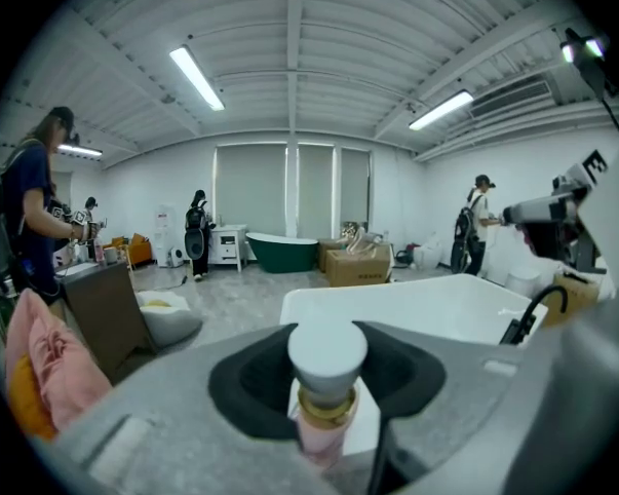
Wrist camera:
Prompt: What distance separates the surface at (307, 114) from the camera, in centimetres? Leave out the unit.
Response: 248.2

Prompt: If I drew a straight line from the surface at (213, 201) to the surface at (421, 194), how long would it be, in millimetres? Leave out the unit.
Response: 4928

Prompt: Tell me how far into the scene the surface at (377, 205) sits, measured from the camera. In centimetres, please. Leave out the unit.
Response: 328.9

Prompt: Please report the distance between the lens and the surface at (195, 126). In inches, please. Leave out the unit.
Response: 87.7

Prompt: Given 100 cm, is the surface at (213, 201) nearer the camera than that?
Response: No.

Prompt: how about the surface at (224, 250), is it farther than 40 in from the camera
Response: Yes.

